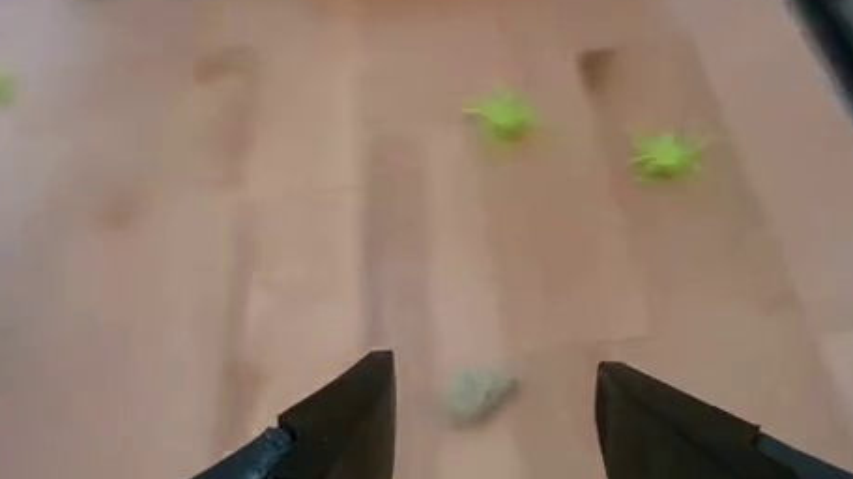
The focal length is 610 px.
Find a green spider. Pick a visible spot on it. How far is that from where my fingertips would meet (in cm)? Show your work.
Where the fingertips would meet: at (493, 390), depth ~ 11.0 cm
Green spider: at (666, 156), depth ~ 21.8 cm
Forward = object depth - fingertip depth = 21.8 - 11.0 = 10.8 cm
Right of the fingertips ~ 7.3 cm
Down from the fingertips ~ -6.5 cm
Total distance = sqrt(forward**2 + right**2 + down**2) = sqrt(10.8**2 + 7.3**2 + (-6.5)**2) = 14.6 cm
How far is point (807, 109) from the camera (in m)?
0.225
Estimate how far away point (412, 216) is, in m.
0.226
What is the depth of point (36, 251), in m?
0.245
